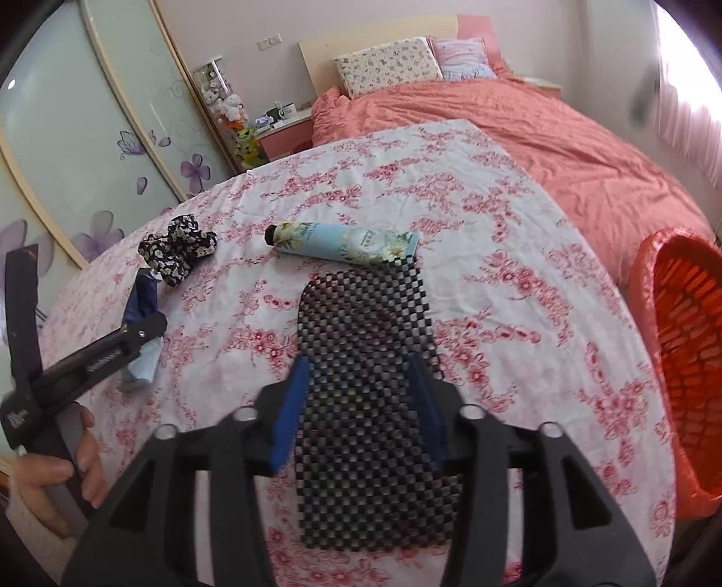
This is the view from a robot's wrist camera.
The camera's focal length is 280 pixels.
Say the depth of pixel x=534, y=246. Answer in cm. A rough figure will do.
It's 16 cm away.
I need to know which of pixel x=138, y=366 and pixel x=476, y=378 is farther from the camera.
Pixel x=138, y=366 sits farther back.
How far is pixel x=301, y=522 from where the picture was taken? Answer in cm. A rough figure will do.
Approximately 10 cm.
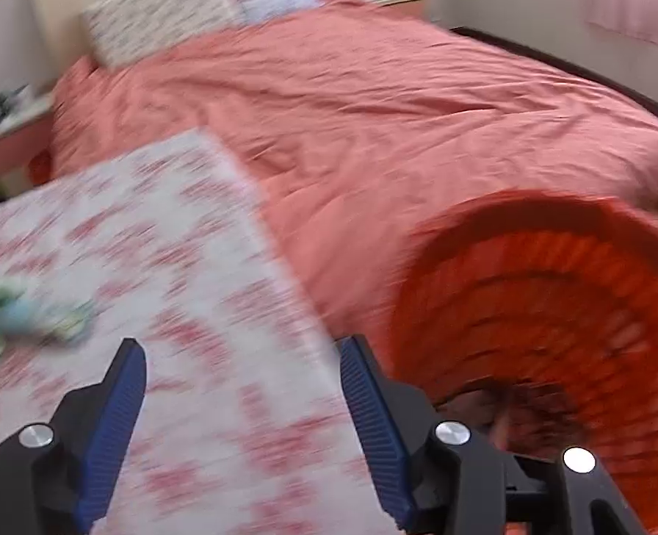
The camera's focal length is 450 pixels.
Say the depth of pixel x=332, y=191. Answer in cm. A rough figure will do.
It's 79 cm away.
I need to know which of pixel x=465, y=474 and pixel x=416, y=75 is farther from the camera.
Pixel x=416, y=75 sits farther back.
How far is pixel x=261, y=510 from where the picture was taken? Answer in cm. A rough figure will do.
Approximately 18 cm.
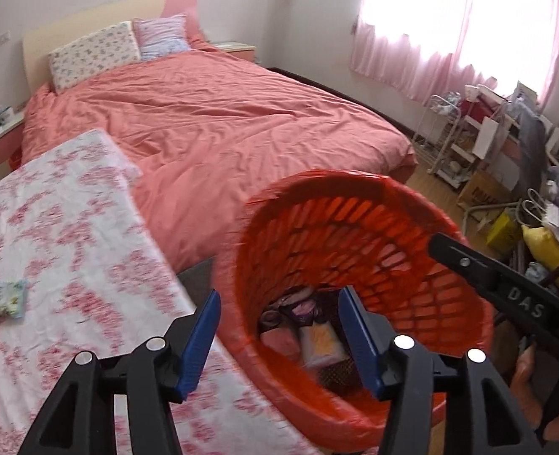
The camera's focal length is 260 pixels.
Say the depth of pixel x=419, y=328. Answer in cm. A rough figure will do.
It's 30 cm away.
I need to know which of pixel x=386, y=226 and pixel x=325, y=410 is farther from the camera.
Pixel x=386, y=226 sits farther back.
How far is pixel x=200, y=191 from where the picture was taken? Answer in cm. A rough figure will do.
Approximately 59 cm.
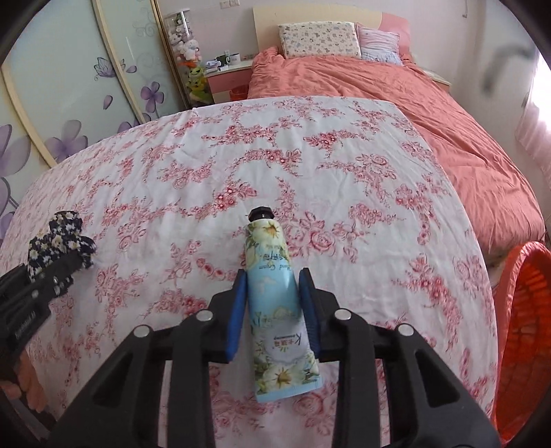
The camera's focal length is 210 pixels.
Say the depth of pixel x=340, y=258. Answer in cm. A rough figure will do.
It's 14 cm away.
I need to know which of pixel x=385, y=221 and pixel x=154, y=324 is farther from the camera.
Pixel x=385, y=221 sits farther back.
How far is pixel x=355, y=286 from where the picture was taken? Answer in cm. A rough figure will do.
Approximately 12 cm.
